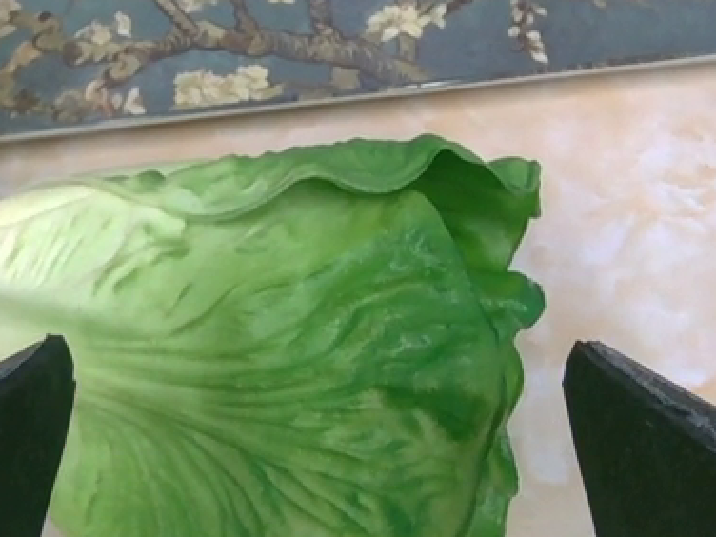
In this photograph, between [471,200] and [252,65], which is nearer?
[471,200]

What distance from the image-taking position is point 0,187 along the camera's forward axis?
1.001 ft

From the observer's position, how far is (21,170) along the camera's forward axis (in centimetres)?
30.9

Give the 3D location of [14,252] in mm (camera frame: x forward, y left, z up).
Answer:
(213, 90, 4)

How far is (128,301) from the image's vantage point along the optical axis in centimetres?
19.6

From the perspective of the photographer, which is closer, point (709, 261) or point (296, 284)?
point (296, 284)

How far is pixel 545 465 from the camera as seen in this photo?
0.265 metres

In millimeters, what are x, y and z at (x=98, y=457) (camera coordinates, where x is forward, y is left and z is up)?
(196, 62, -45)

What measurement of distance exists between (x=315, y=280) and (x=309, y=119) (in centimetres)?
14.7

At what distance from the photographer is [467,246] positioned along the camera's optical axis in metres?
0.215

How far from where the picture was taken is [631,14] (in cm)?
34.4

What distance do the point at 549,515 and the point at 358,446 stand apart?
0.337 ft

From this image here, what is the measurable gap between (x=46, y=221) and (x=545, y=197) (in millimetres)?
180

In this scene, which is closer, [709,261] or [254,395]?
[254,395]

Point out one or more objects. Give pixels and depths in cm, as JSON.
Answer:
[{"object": "lettuce", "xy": [278, 357], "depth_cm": 18.6}]

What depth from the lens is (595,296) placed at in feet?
0.956

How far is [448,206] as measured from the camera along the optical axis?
0.212 meters

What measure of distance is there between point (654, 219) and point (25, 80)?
0.250 metres
